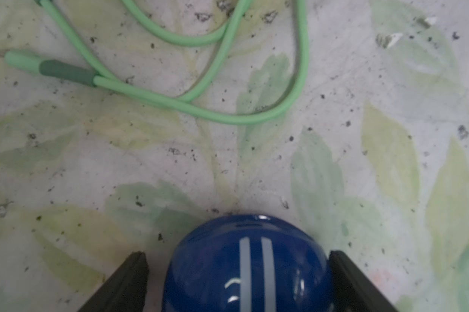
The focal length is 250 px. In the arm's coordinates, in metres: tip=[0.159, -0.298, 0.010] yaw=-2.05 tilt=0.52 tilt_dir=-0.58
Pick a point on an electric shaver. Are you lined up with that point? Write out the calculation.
Electric shaver: pixel (246, 289)
Where the gripper would land: (240, 268)
Gap right in the image ≈ 0.001 m
Gap up in the image ≈ 0.005 m, after correcting for the viewing angle (in raw pixels, the point is below the landing spot)
Image right, in the arm's axes = (cos(yaw), sin(yaw)) = (cos(-2.05), sin(-2.05)) = (-0.461, -0.887)
Image up, in the arm's axes = (-sin(yaw), cos(yaw)) = (0.887, -0.461)
Move = gap right × image right + gap up × image up = 0.001 × (-0.461, -0.887) + 0.005 × (0.887, -0.461) = (0.004, -0.003) m
Goal = tip + move = (0.159, -0.298) + (0.004, -0.003) = (0.163, -0.301) m
Length of the move = √(0.004² + (-0.003)²) = 0.005 m
Lined up (within 0.02 m)? 0.005 < 0.02, so yes
